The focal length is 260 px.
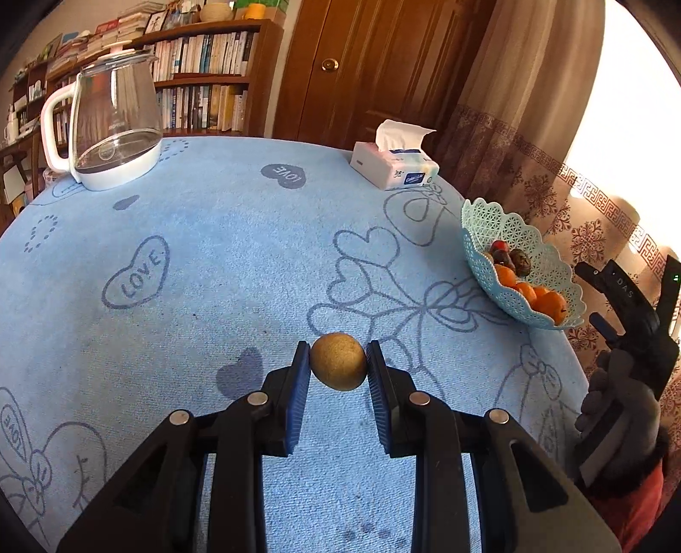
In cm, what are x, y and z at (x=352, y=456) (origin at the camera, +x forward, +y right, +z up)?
(12.8, 0.7, -10.5)

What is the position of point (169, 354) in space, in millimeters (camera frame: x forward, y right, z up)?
(140, -112, -51)

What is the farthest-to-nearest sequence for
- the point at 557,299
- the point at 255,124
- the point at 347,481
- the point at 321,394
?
the point at 255,124 > the point at 557,299 > the point at 321,394 > the point at 347,481

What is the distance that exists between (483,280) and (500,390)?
11.2 centimetres

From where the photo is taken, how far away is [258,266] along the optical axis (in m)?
0.213

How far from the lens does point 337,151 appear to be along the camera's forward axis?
0.444m

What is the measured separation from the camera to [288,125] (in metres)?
1.104

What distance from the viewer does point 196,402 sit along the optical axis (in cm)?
12.6

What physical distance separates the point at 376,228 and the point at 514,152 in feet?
2.643

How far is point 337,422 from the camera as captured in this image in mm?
142

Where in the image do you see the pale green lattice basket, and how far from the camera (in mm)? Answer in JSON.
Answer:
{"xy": [512, 230], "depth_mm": 337}

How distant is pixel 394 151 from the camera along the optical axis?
37.4cm

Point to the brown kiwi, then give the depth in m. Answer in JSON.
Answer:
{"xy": [338, 361], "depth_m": 0.105}

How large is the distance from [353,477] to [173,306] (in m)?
0.167

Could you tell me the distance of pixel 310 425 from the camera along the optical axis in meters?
0.137

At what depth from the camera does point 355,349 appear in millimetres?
110

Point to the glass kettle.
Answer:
(113,123)

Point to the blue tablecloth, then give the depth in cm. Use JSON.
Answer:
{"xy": [212, 264], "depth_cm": 20.0}

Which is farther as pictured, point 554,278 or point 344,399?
point 554,278

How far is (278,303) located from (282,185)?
18.3 cm

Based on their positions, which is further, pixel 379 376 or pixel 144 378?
pixel 144 378
